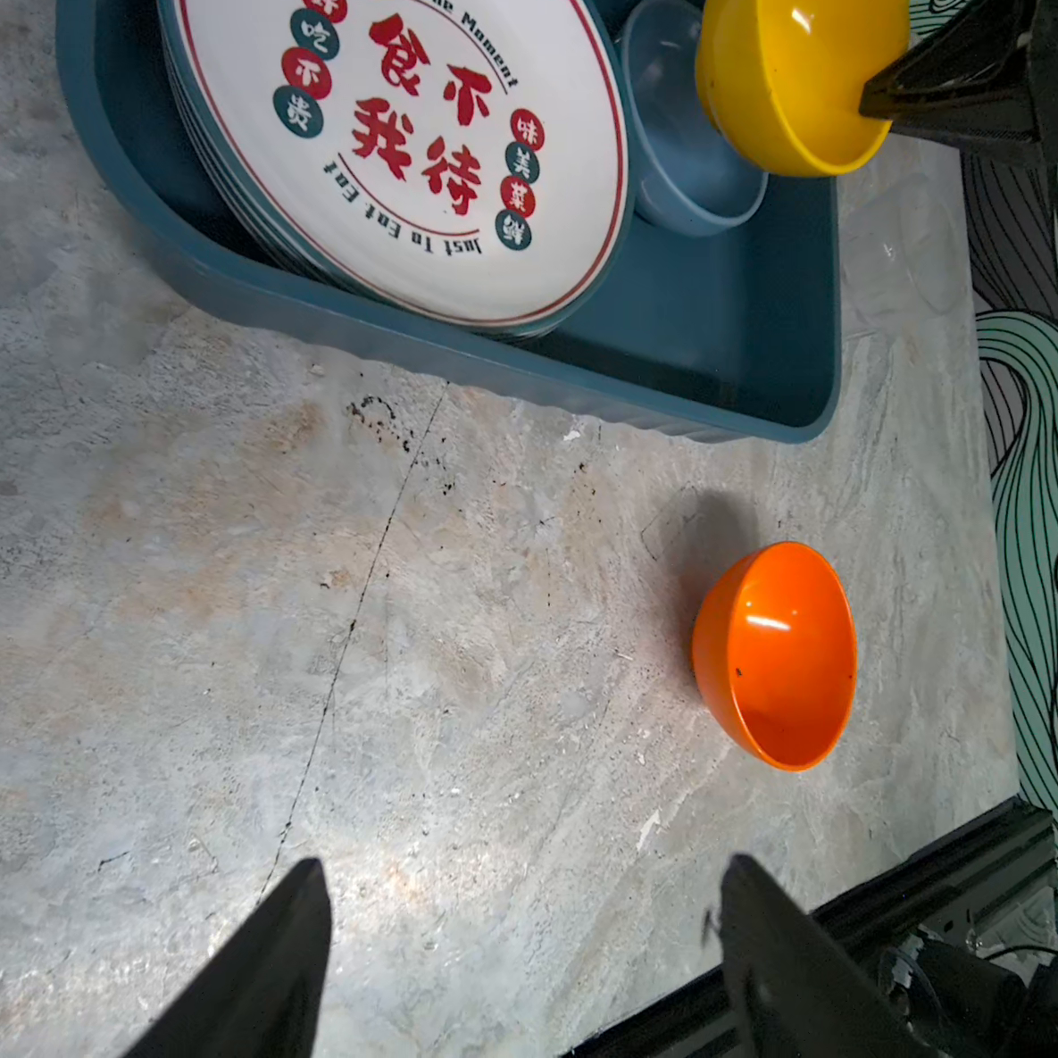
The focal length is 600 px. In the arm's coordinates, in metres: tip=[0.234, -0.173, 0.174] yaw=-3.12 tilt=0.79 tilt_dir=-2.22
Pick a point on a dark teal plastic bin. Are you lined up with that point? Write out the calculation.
Dark teal plastic bin: pixel (701, 349)
Where the gripper would land, going straight down: (288, 727)
Offset right in the image ≈ 0.236 m
Offset up in the image ≈ 0.196 m
Image right, in the arm's axes = (cos(yaw), sin(yaw)) = (cos(-3.12), sin(-3.12)) = (-1.000, -0.022)
Image up, in the arm's axes = (-sin(yaw), cos(yaw)) = (0.022, -1.000)
Move = offset right × image right + offset up × image up = 0.236 × (-1.000, -0.022) + 0.196 × (0.022, -1.000) = (-0.232, -0.201) m
Goal = tip + move = (0.234, -0.173) + (-0.232, -0.201) = (0.002, -0.374) m
Distance to move = √((-0.232)² + (-0.201)²) = 0.307 m
Lined up (within 0.02 m)? 0.307 ≥ 0.02, so no
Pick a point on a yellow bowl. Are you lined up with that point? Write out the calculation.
Yellow bowl: pixel (790, 44)
Where the gripper would land, going straight down: (288, 727)
Offset right in the image ≈ 0.200 m
Offset up in the image ≈ 0.301 m
Image right, in the arm's axes = (cos(yaw), sin(yaw)) = (cos(-3.12), sin(-3.12)) = (-1.000, -0.022)
Image up, in the arm's axes = (-sin(yaw), cos(yaw)) = (0.022, -1.000)
Move = offset right × image right + offset up × image up = 0.200 × (-1.000, -0.022) + 0.301 × (0.022, -1.000) = (-0.193, -0.305) m
Goal = tip + move = (0.234, -0.173) + (-0.193, -0.305) = (0.041, -0.478) m
Distance to move = √((-0.193)² + (-0.305)²) = 0.361 m
Lined up (within 0.02 m)? 0.361 ≥ 0.02, so no
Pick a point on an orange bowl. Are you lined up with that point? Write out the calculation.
Orange bowl: pixel (772, 631)
Where the gripper would land, going straight down: (288, 727)
Offset right in the image ≈ 0.275 m
Offset up in the image ≈ 0.032 m
Image right, in the arm's axes = (cos(yaw), sin(yaw)) = (cos(-3.12), sin(-3.12)) = (-1.000, -0.022)
Image up, in the arm's axes = (-sin(yaw), cos(yaw)) = (0.022, -1.000)
Move = offset right × image right + offset up × image up = 0.275 × (-1.000, -0.022) + 0.032 × (0.022, -1.000) = (-0.274, -0.038) m
Goal = tip + move = (0.234, -0.173) + (-0.274, -0.038) = (-0.040, -0.211) m
Distance to move = √((-0.274)² + (-0.038)²) = 0.277 m
Lined up (within 0.02 m)? 0.277 ≥ 0.02, so no
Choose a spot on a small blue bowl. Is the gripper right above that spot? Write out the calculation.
Small blue bowl: pixel (659, 33)
Where the gripper would land, going straight down: (288, 727)
Offset right in the image ≈ 0.169 m
Offset up in the image ≈ 0.338 m
Image right, in the arm's axes = (cos(yaw), sin(yaw)) = (cos(-3.12), sin(-3.12)) = (-1.000, -0.022)
Image up, in the arm's axes = (-sin(yaw), cos(yaw)) = (0.022, -1.000)
Move = offset right × image right + offset up × image up = 0.169 × (-1.000, -0.022) + 0.338 × (0.022, -1.000) = (-0.162, -0.342) m
Goal = tip + move = (0.234, -0.173) + (-0.162, -0.342) = (0.072, -0.515) m
Distance to move = √((-0.162)² + (-0.342)²) = 0.378 m
Lined up (within 0.02 m)? 0.378 ≥ 0.02, so no
